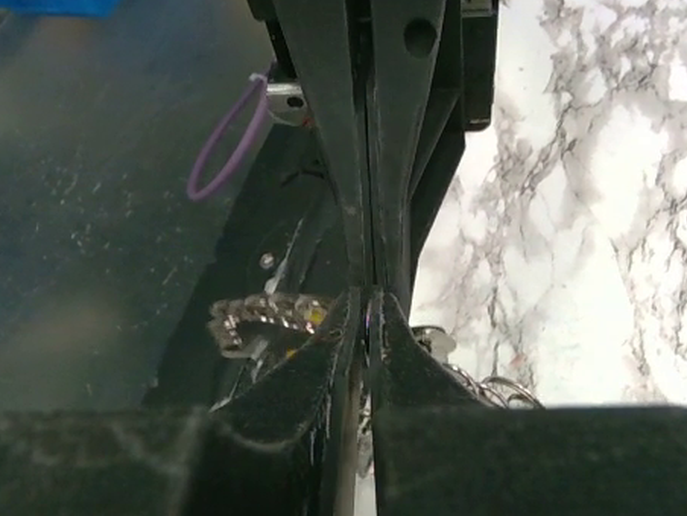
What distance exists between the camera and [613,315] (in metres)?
0.40

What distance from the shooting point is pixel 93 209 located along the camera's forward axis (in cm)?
53.4

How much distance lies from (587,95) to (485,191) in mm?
132

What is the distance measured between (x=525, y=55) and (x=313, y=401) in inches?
20.33

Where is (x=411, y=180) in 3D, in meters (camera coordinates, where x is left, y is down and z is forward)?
(-0.019, -0.021, 0.163)

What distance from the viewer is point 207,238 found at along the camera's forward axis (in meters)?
0.49

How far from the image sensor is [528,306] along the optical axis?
1.355 feet

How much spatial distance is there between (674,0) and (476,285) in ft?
1.16

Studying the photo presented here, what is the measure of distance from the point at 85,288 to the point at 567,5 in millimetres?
502

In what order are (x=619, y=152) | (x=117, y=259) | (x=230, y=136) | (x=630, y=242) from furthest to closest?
(x=230, y=136), (x=117, y=259), (x=619, y=152), (x=630, y=242)

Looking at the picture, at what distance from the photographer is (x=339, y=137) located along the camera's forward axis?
154 millimetres

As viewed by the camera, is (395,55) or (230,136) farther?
(230,136)

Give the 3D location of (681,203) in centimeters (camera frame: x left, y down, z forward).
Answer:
(-25.4, -4.1, 42.6)

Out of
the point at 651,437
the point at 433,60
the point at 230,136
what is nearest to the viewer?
the point at 651,437

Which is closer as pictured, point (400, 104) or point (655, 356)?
point (400, 104)

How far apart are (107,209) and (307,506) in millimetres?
501

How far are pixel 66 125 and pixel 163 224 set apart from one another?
17.6 centimetres

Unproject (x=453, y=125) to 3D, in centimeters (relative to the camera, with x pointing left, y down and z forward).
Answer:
(-3.7, -4.4, 19.4)

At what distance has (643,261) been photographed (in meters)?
0.41

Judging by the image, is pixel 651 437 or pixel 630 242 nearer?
pixel 651 437

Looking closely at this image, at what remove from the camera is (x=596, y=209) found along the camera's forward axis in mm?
438

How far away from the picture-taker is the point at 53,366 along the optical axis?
1.524 feet

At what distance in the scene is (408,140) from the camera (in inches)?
5.92
